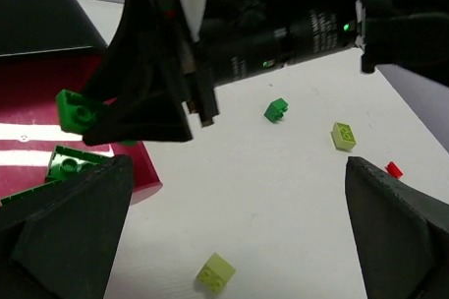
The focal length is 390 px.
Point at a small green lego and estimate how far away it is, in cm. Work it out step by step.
Location: (217, 271)
Endpoints: (206, 285), (225, 262)
Size in pixels = √((225 - 206)² + (285 - 262)²) = 30 px
Real size ≈ 3.4 cm
Distance from the camera = focal length · real size / size in pixels = 390 · 3.4 / 30 = 44.2 cm
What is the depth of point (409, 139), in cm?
83.1
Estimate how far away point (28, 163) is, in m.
0.32
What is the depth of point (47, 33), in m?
0.35
